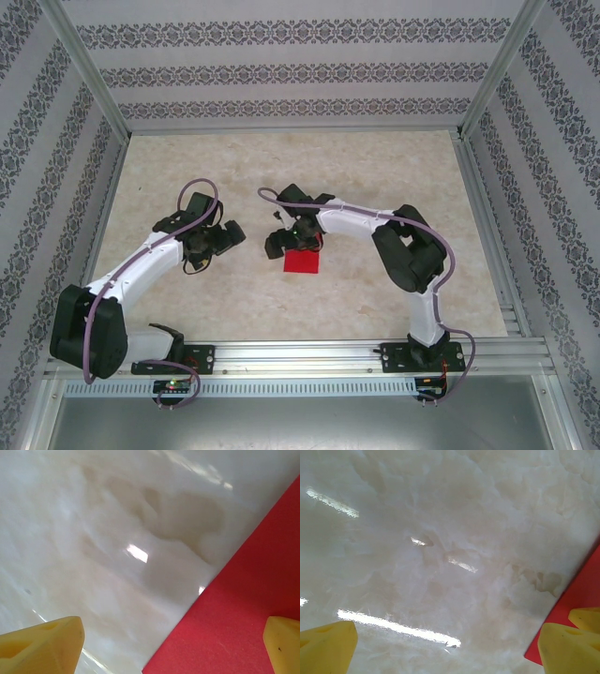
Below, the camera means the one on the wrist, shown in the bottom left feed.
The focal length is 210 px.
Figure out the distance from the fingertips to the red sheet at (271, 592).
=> Close to 4.3 cm.
